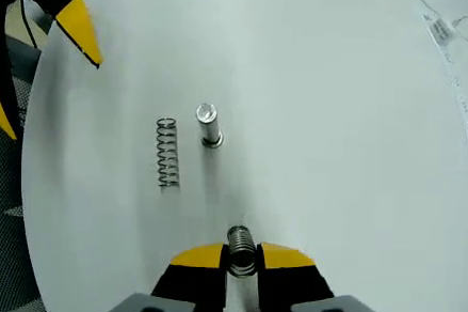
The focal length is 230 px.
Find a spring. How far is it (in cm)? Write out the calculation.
Pixel: (166, 125)
Endpoints: (165, 117), (169, 186)
Size in the image = sqrt((169 - 165)^2 + (186 - 117)^2) = 69 px
Real size ≈ 5.5 cm
Distance from the camera = focal length * real size / size in the image = 230 * 5.5 / 69 = 18.3 cm
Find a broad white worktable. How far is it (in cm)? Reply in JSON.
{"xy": [347, 162], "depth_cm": 17.9}
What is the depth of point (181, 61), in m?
0.190
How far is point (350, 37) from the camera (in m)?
0.213
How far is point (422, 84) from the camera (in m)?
0.211
